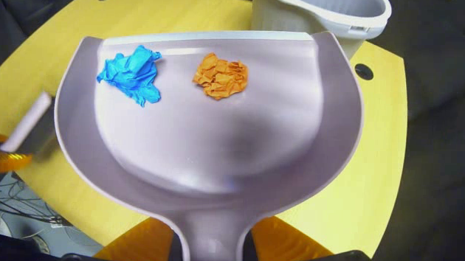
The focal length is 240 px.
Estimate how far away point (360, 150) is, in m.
0.325
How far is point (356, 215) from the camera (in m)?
0.269
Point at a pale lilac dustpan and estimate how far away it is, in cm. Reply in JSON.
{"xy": [209, 127], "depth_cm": 15.6}
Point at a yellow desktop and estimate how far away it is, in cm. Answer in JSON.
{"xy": [379, 142], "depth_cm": 32.7}
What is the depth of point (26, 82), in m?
0.456
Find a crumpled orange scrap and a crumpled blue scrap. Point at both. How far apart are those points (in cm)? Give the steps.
Crumpled orange scrap: pixel (221, 76), depth ≈ 16.6 cm
Crumpled blue scrap: pixel (131, 74), depth ≈ 16.2 cm
Offset across the image ≈ 6.4 cm
Depth offset = 16.6 − 16.2 = 0.4 cm
Straight-line distance = √(offset across the image² + depth offset²) = √(6.4² + 0.4²) = 6.4 cm
